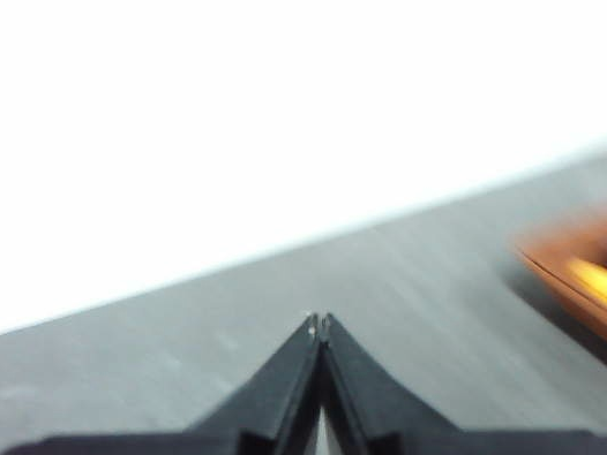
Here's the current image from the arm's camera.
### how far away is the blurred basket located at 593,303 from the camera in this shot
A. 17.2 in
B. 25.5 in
A

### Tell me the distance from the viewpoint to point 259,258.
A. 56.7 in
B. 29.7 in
B

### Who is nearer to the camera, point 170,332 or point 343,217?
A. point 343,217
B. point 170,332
B

